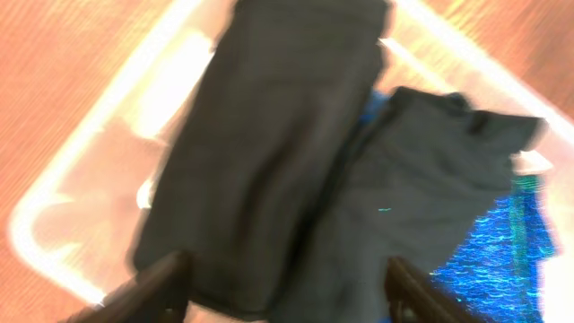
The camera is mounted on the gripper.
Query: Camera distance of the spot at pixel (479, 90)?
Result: 33.0cm
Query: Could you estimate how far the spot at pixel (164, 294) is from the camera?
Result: 7.5cm
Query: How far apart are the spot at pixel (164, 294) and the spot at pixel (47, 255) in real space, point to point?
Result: 15.9cm
